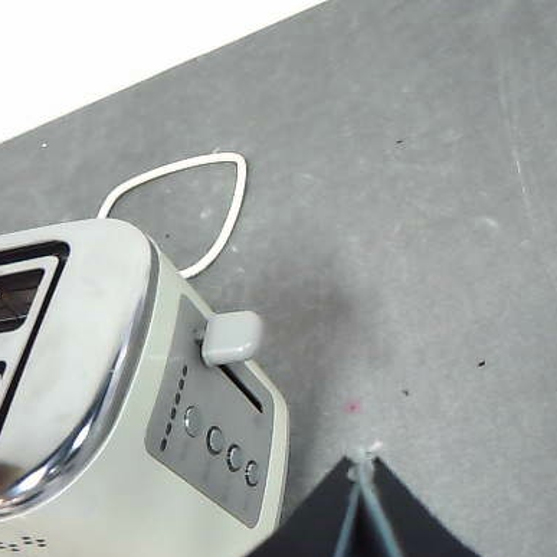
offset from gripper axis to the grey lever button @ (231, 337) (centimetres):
6.8 left, 3.9 down
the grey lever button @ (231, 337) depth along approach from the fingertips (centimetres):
17.9
